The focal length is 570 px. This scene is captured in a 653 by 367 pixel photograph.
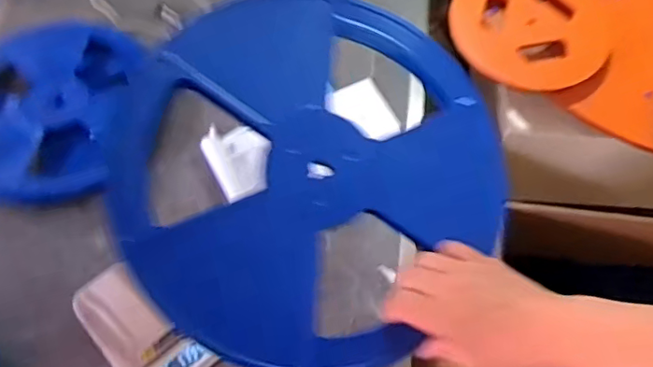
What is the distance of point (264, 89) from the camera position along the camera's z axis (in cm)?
48.6

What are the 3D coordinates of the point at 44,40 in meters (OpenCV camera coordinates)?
(-0.468, -0.239, 0.997)

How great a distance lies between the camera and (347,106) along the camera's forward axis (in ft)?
3.161

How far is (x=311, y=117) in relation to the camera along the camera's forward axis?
0.490 m

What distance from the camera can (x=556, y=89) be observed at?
0.904 m

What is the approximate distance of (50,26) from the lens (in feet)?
3.331

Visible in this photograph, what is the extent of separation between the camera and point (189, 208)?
2.952 ft

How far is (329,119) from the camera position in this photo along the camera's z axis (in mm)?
493

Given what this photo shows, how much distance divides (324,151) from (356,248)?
0.420 m

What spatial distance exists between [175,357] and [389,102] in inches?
20.82

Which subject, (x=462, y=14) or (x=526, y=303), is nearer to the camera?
(x=526, y=303)

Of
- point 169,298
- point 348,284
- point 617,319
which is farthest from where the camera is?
point 348,284

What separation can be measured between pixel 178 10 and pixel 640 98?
0.841 m

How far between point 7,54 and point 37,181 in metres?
0.223

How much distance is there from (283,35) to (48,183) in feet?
2.075

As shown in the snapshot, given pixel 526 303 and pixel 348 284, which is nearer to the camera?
pixel 526 303

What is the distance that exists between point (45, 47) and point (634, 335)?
3.190 feet

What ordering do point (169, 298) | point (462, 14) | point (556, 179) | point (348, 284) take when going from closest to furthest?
point (169, 298)
point (348, 284)
point (462, 14)
point (556, 179)

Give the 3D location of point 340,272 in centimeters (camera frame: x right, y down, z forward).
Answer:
(2.3, 13.5, 86.9)

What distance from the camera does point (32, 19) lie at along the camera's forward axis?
102.2cm

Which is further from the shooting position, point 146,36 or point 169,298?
point 146,36

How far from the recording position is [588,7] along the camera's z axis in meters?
0.951

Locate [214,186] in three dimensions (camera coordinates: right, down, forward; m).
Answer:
(-0.183, 0.004, 0.963)
